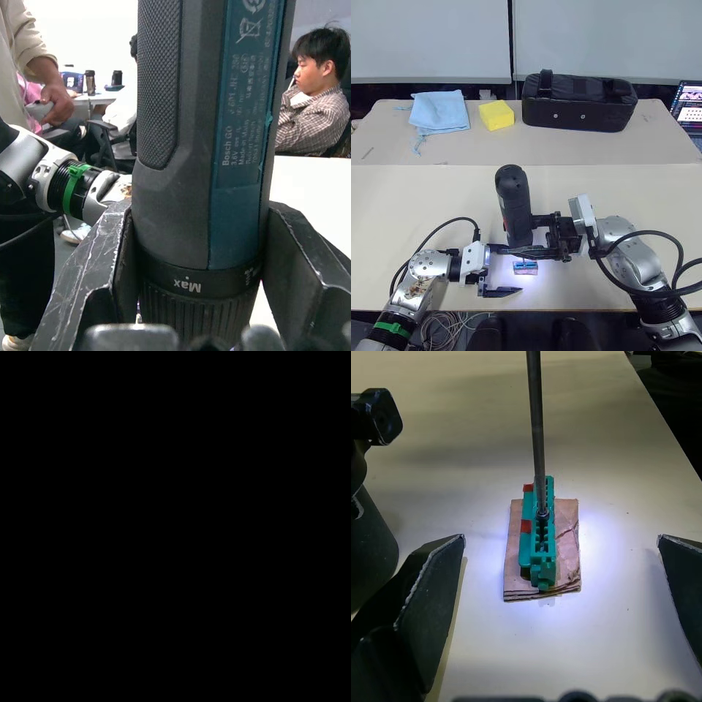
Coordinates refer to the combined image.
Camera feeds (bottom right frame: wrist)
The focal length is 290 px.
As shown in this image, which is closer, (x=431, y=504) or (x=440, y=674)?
(x=440, y=674)

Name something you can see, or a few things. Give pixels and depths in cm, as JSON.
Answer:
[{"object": "tiny brown-and-green box", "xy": [541, 539], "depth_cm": 9.9}]

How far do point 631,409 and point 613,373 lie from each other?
2.68 inches

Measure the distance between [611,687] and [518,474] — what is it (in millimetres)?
103

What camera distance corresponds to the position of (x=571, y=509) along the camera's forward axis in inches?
4.84

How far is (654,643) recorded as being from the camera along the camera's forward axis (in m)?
0.09

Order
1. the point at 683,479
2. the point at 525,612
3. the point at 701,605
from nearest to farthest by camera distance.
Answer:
the point at 701,605, the point at 525,612, the point at 683,479

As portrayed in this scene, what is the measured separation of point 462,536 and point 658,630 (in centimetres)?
7.3

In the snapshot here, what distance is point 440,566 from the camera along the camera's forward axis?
0.08m

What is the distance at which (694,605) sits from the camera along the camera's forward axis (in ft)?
0.25

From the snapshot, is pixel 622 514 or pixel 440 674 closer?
pixel 440 674

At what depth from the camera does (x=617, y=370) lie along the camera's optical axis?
23.9 centimetres

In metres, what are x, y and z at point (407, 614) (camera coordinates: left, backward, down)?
(0.026, -0.062, 0.019)

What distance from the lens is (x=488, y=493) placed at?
0.449ft

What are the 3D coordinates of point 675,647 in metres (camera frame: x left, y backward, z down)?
(-0.045, -0.084, 0.037)

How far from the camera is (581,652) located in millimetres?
84

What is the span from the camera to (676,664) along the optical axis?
0.08m
